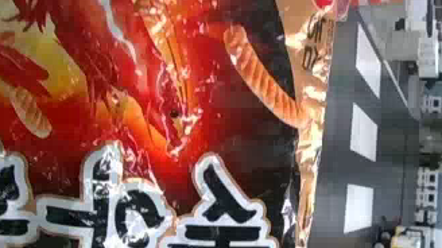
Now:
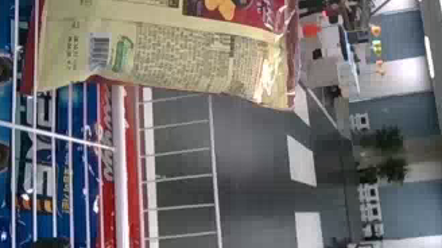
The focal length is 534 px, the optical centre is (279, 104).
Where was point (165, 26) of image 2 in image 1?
out of view
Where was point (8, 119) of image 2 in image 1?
out of view
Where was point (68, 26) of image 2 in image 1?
out of view
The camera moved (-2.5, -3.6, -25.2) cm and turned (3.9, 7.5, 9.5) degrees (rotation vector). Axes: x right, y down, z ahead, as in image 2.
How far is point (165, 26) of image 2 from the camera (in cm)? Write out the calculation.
Same point in image 1: out of view, so can't triangulate
Estimated depth ≈ 44.5 cm
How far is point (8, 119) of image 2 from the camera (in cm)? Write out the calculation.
Same point in image 1: out of view, so can't triangulate
Estimated depth ≈ 48.7 cm
